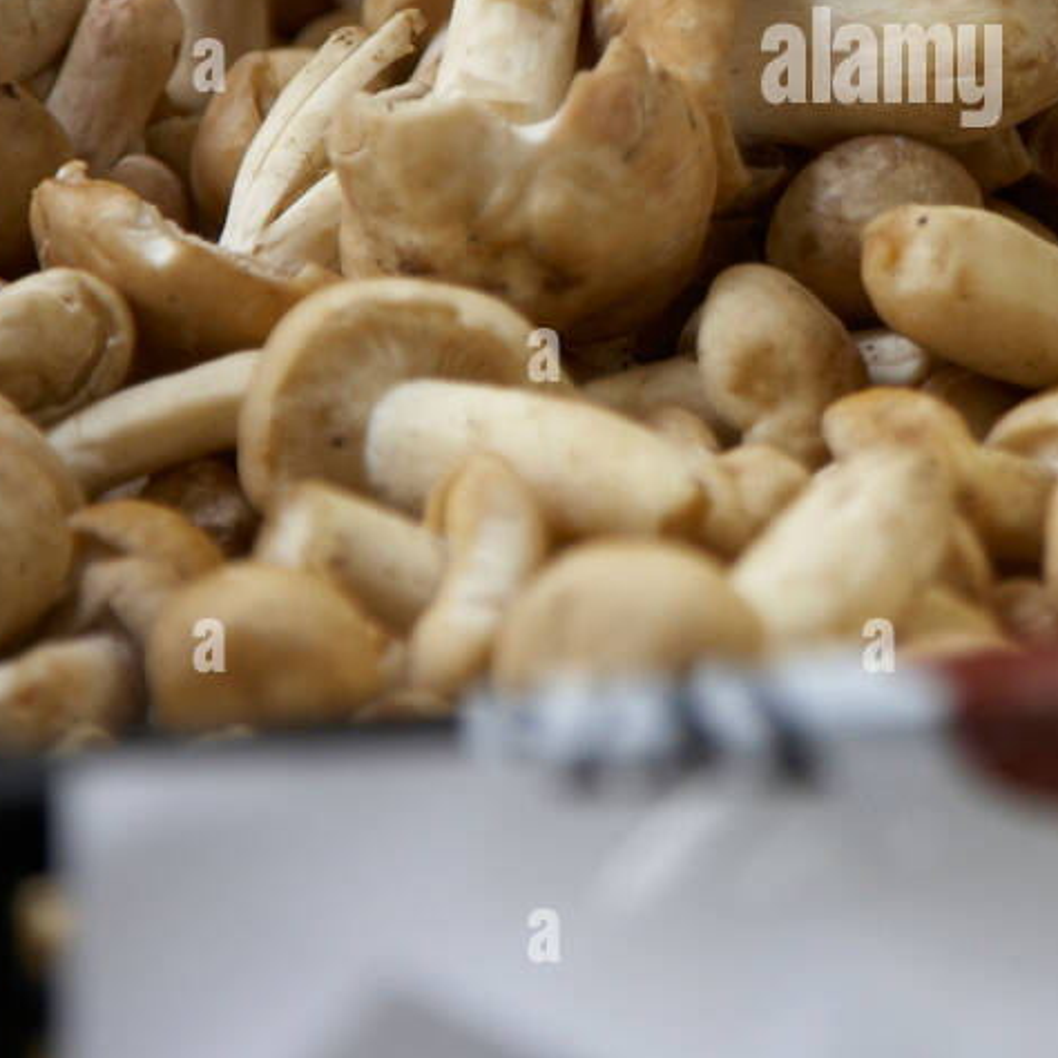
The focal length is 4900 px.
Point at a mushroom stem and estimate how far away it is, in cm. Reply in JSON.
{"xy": [155, 425], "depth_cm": 63.5}
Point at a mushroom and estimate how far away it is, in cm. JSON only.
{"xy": [525, 114], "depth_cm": 62.2}
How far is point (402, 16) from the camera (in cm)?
68.5
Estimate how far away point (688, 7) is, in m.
0.636
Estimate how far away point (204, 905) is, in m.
0.503
